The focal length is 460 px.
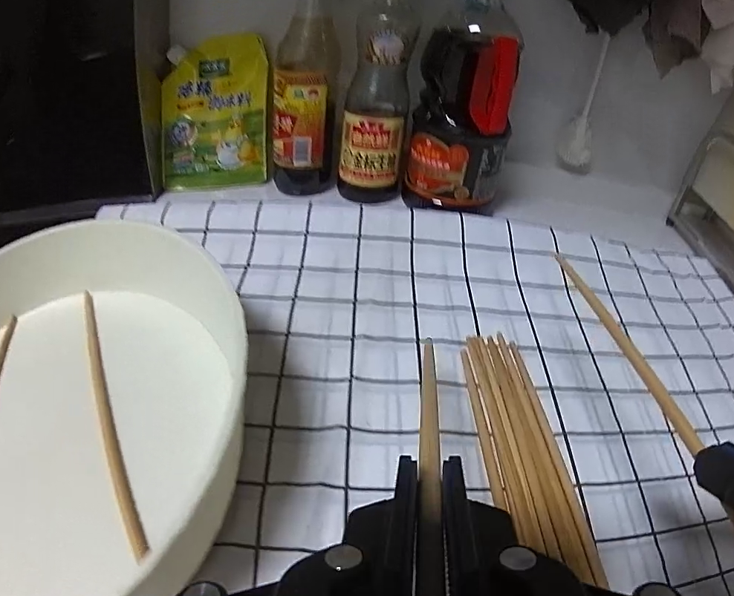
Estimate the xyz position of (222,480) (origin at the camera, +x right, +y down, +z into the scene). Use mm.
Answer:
(-63, 75, 175)

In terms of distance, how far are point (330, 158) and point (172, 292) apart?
0.812 feet

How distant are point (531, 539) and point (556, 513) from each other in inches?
0.91

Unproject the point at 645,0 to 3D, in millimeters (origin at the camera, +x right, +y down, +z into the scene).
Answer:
(238, -289, 295)

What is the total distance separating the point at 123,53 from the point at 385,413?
0.423 metres

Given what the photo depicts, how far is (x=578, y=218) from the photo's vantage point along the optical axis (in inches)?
20.38

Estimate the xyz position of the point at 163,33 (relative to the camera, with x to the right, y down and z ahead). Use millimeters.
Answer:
(-235, -301, 412)

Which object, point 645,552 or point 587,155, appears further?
point 587,155

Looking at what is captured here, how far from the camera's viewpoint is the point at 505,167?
0.516 meters

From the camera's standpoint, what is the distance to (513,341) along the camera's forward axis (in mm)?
333

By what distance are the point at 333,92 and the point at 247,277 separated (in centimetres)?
20.5

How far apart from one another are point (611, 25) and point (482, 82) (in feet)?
0.453

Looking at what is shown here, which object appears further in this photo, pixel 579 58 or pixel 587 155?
pixel 587 155

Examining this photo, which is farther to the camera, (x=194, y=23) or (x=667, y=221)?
(x=667, y=221)

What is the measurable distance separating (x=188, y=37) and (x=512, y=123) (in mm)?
390

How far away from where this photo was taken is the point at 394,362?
1.016ft

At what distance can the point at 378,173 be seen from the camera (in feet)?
1.494

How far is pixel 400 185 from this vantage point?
484 millimetres

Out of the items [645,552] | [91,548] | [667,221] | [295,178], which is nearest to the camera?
[91,548]

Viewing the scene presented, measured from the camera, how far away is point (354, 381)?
295 millimetres

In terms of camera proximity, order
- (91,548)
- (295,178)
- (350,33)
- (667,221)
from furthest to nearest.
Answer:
(667,221), (295,178), (350,33), (91,548)

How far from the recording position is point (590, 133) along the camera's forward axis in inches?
18.81

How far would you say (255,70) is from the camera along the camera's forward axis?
44.9 cm
